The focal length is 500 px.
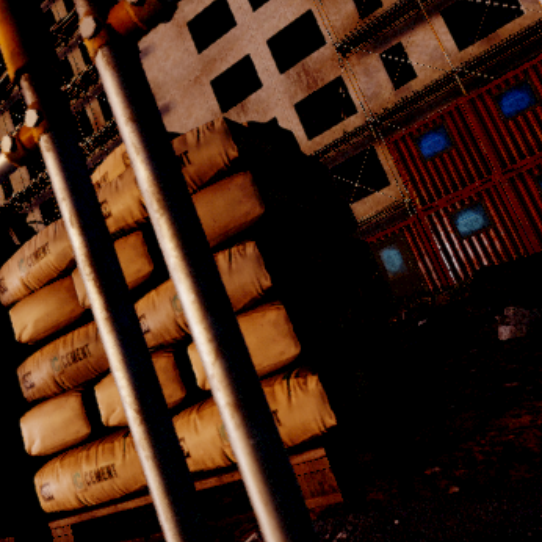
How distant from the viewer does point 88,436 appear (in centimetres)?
172

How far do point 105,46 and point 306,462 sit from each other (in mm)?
1146

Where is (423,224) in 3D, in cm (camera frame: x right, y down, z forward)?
(470, -145, 1546)

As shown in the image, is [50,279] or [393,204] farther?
[393,204]

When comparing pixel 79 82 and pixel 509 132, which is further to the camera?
pixel 79 82

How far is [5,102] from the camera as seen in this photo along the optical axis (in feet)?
120

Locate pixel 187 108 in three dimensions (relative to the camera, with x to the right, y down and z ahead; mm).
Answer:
(-4947, -9576, 29111)

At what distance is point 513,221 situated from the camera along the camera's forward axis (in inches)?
567

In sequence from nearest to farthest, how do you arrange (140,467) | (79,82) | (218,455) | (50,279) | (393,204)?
(218,455)
(140,467)
(50,279)
(393,204)
(79,82)

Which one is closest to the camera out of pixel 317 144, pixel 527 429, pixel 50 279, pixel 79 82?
pixel 527 429

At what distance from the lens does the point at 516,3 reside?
83.9 ft

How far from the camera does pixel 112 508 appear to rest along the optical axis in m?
1.69

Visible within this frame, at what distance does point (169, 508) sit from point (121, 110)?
1.52 feet

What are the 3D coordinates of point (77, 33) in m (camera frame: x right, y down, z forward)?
(-13.00, -15.96, 32.94)

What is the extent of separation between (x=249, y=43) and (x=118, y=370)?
29.3m

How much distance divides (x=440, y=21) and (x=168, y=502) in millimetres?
25987

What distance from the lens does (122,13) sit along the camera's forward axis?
55 centimetres

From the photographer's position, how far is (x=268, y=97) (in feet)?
87.4

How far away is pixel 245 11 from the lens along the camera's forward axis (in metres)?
27.1

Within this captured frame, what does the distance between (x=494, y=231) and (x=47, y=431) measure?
14.9 m

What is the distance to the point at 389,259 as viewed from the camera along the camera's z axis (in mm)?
16081

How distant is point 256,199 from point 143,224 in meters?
0.44
